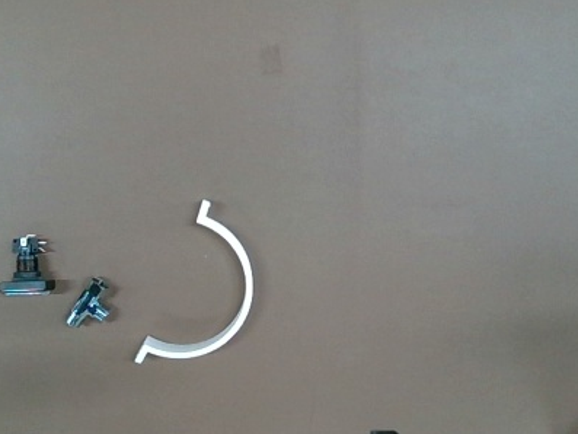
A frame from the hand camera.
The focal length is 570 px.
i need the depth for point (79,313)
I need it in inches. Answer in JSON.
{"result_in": 23.7}
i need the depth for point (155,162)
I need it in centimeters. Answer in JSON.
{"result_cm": 61.1}
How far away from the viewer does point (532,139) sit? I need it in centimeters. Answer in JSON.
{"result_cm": 64.9}
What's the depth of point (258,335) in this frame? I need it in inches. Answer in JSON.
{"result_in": 25.1}
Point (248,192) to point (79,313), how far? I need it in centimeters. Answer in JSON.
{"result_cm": 22.9}
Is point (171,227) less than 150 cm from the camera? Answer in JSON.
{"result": true}
